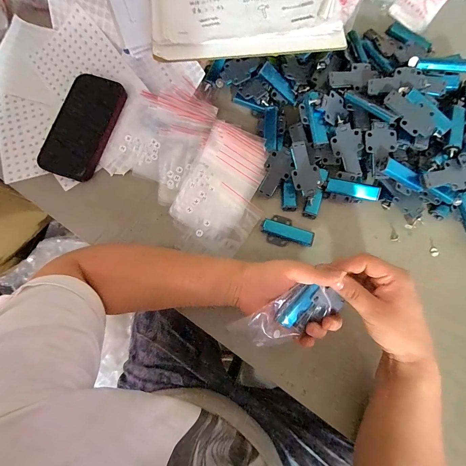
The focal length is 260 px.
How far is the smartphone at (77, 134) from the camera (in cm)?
39.3
